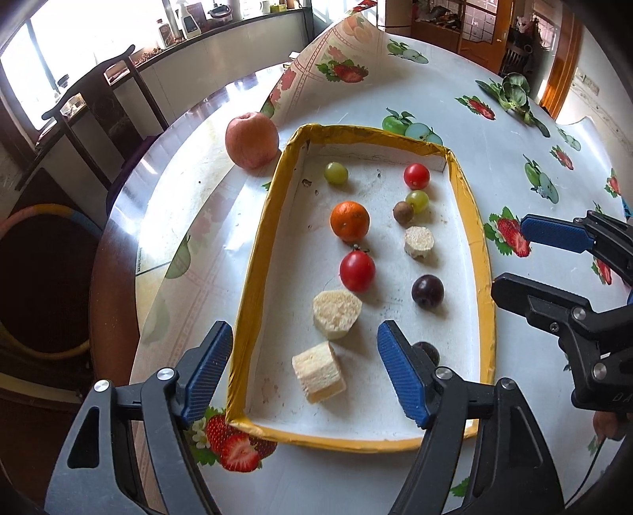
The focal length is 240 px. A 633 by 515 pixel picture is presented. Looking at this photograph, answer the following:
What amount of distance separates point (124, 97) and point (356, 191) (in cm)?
105.5

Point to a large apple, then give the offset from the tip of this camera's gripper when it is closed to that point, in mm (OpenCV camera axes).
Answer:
(252, 140), offset (-60, -174, 124)

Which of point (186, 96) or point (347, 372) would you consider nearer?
point (347, 372)

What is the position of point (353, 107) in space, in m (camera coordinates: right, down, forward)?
(0.074, -0.232, 0.315)

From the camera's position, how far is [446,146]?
28.0 cm

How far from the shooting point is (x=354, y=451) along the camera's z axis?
0.358 feet

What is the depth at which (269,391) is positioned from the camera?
17.1 cm

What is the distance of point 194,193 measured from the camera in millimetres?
329

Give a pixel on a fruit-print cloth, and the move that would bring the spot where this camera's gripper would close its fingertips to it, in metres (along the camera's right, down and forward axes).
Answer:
(494, 131), offset (0.324, -0.254, 0.146)

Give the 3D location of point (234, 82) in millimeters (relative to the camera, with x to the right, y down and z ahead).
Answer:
(-196, -502, 534)

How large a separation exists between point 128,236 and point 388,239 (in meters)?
0.368

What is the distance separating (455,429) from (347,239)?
0.591 feet

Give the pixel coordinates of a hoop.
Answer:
(40,277)

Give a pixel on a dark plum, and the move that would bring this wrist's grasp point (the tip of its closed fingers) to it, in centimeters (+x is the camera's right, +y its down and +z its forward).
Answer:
(427,291), offset (9.9, -1.0, 4.6)

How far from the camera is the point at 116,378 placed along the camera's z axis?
0.209 meters

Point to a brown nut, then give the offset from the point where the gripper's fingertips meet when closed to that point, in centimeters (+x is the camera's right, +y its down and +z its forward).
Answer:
[403, 212], offset (9.5, -8.0, 8.7)

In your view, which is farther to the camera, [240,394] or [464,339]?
[464,339]

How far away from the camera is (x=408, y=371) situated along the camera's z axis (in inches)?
2.97

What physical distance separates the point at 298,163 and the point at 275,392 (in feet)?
0.751

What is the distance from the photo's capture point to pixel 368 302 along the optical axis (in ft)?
0.652

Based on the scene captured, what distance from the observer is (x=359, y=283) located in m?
0.186
